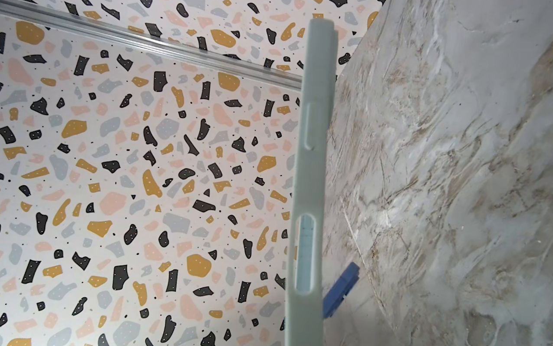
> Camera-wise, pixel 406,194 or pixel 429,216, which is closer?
pixel 429,216
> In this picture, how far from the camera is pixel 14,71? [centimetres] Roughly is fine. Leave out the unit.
85
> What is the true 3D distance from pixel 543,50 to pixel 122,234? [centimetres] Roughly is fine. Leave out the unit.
86
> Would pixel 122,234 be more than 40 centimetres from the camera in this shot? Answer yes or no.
yes
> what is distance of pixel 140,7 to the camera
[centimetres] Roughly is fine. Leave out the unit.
80
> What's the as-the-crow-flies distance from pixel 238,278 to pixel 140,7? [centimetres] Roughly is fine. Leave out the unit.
69
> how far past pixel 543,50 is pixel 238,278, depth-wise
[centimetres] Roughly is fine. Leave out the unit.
57
